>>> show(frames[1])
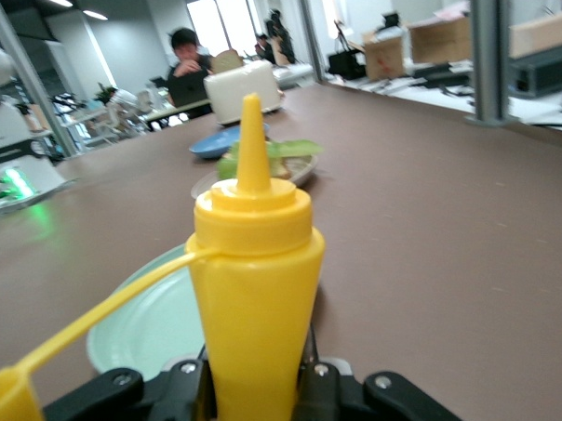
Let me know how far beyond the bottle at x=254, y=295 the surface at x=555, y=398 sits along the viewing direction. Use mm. I'd say 76 mm.
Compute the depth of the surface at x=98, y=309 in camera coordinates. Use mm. The surface at x=98, y=309 sits about 96 mm away.
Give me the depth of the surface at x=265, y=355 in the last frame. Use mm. Its depth is about 108 mm.
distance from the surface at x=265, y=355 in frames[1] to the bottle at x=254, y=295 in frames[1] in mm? 23 mm or so.
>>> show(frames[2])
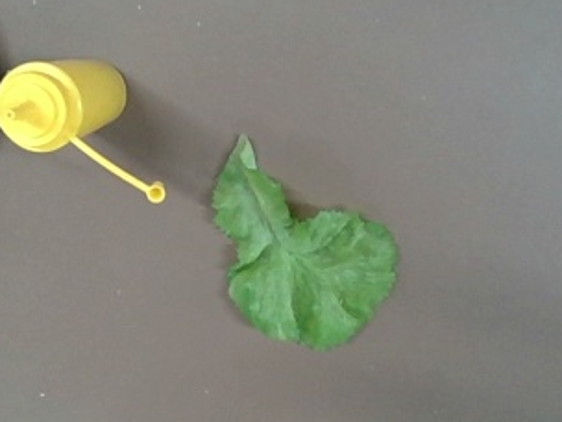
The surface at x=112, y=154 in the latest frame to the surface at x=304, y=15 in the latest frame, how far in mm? ~169 mm
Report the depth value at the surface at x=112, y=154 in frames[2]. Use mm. Approximately 520 mm.
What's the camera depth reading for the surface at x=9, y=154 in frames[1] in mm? Approximately 931 mm.
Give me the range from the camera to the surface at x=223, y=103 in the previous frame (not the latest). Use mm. Around 1178 mm.
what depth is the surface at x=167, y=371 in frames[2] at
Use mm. 560 mm, roughly.
